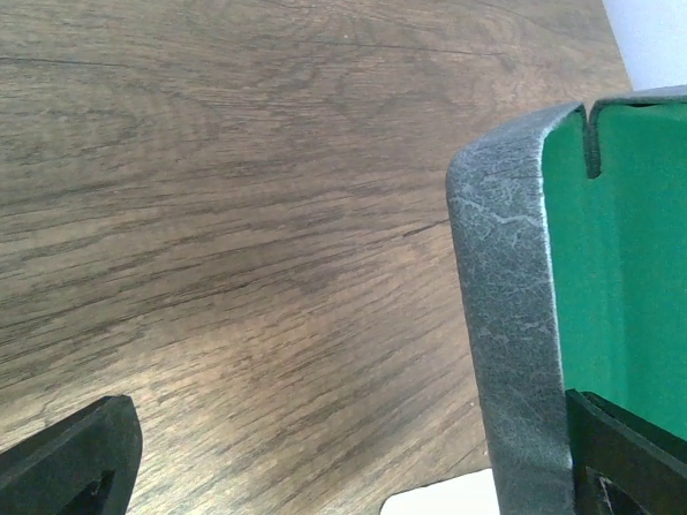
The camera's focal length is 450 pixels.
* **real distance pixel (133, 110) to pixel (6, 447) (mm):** 124
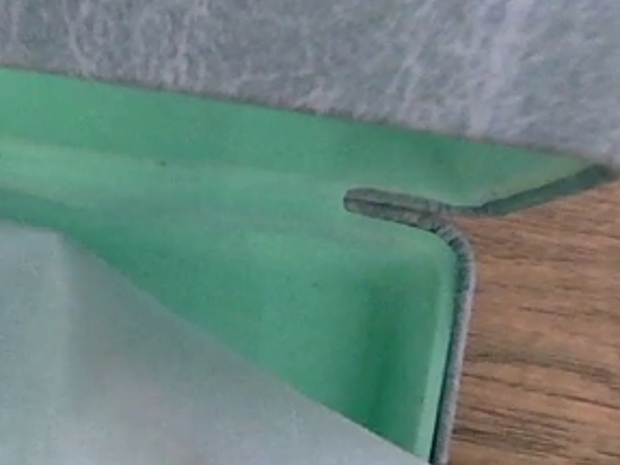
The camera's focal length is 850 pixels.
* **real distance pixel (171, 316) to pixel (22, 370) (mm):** 24
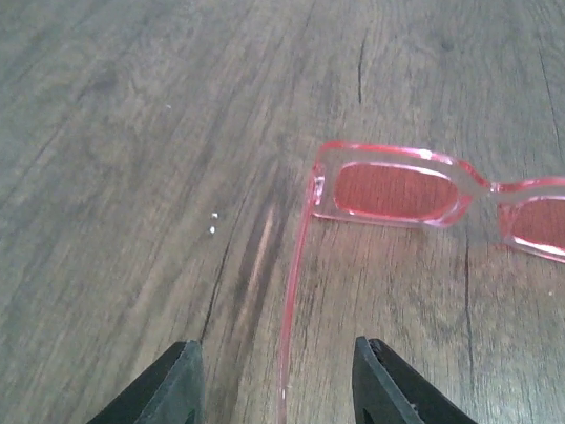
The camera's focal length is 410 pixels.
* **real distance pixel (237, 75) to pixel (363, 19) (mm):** 110
